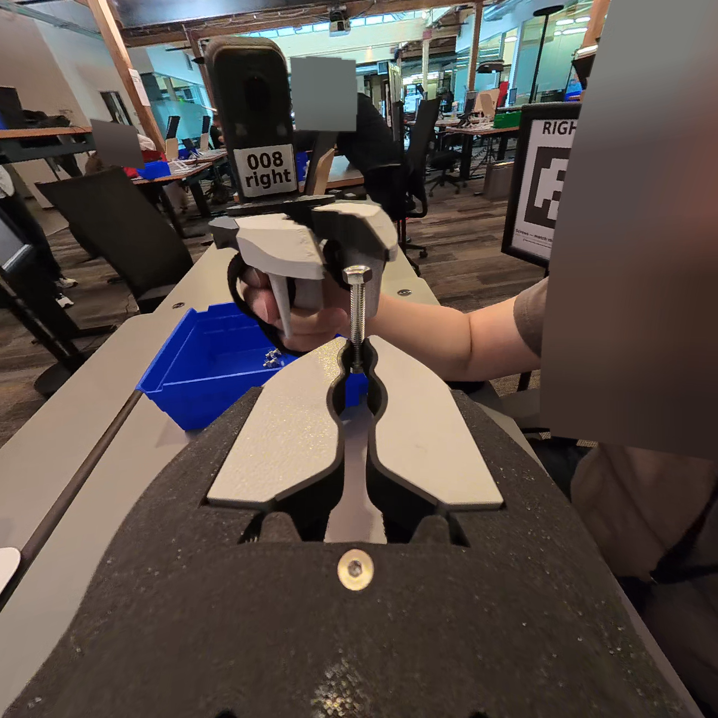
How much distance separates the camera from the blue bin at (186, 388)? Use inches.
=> Its depth is about 15.1 inches.
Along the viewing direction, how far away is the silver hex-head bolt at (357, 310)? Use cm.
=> Close to 11.8 centimeters.
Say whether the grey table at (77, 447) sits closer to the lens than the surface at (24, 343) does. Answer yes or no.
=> Yes
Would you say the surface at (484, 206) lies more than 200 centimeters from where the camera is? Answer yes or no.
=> Yes
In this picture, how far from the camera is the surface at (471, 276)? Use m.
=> Approximately 2.296 meters.
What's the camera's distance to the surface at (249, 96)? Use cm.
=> It's 17.9 centimeters away.
